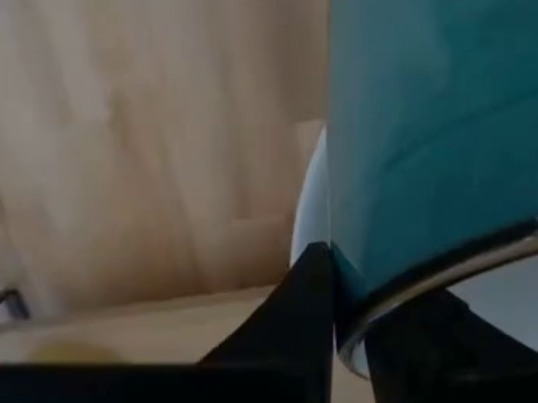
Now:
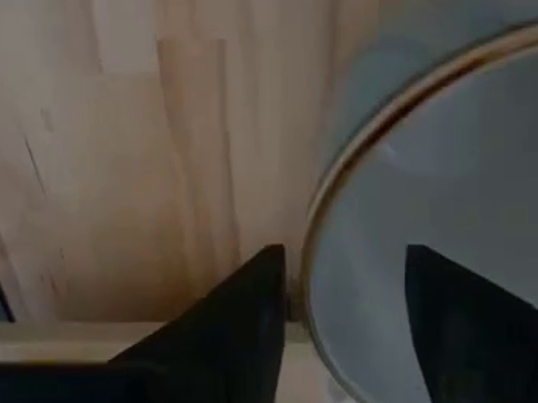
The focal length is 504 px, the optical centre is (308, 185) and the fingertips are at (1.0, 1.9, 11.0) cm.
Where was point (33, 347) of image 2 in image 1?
[59, 338]
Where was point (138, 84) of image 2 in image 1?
[100, 128]
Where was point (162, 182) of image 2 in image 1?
[129, 200]
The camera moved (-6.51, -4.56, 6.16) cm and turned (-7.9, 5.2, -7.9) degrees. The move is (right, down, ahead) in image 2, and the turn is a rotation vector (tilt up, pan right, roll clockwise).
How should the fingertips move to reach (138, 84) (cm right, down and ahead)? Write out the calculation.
In image 1: (100, 128)
Lens distortion: small
Corrected for the turn = (100, 128) rotated by (7.9, -5.2, 7.9) degrees = (53, 18)
Disparity in x = 53 − 138 = -85 px
Pixels from centre = 53 − 308 = -255 px
Depth = (focal length × move right − pixels from centre × move ahead) ÷ disparity = (504 × (-6.51) − (-255) × 6.16) ÷ (-85) = (-3281.04 − (-1570.8)) ÷ (-85) = -1710.24 ÷ (-85) = 20.1 cm
Right of the camera = (x − centre x) × depth ÷ focal length = (138 − 308) × 20.1 ÷ 504 = -6.8 cm
Down from the camera = (y − centre y) × depth ÷ focal length = (84 − 185) × 20.1 ÷ 504 = -4.0 cm
From the fingertips = (right, down, depth) − fingertips = (-6.8, -4.0, 20.1) − (1.0, 1.9, 11.0) = (-7.8, -5.9, 9.1) cm
Is that point where the fingertips would close? no
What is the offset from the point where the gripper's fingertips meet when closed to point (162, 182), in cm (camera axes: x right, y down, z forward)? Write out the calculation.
In image 1: (129, 200)
Lens distortion: small
Corrected for the turn = (129, 200) rotated by (7.9, -5.2, 7.9) degrees = (78, 100)
Disparity in x = 78 − 162 = -84 px
Pixels from centre = 78 − 308 = -230 px
Depth = (focal length × move right − pixels from centre × move ahead) ÷ disparity = (504 × (-6.51) − (-230) × 6.16) ÷ (-84) = (-3281.04 − (-1416.8)) ÷ (-84) = -1864.24 ÷ (-84) = 22.2 cm
Right of the camera = (x − centre x) × depth ÷ focal length = (162 − 308) × 22.2 ÷ 504 = -6.4 cm
Down from the camera = (y − centre y) × depth ÷ focal length = (182 − 185) × 22.2 ÷ 504 = -0.1 cm
From the fingertips = (right, down, depth) − fingertips = (-6.4, -0.1, 22.2) − (1.0, 1.9, 11.0) = (-7.4, -2.0, 11.2) cm
Is that point where the fingertips would close? no
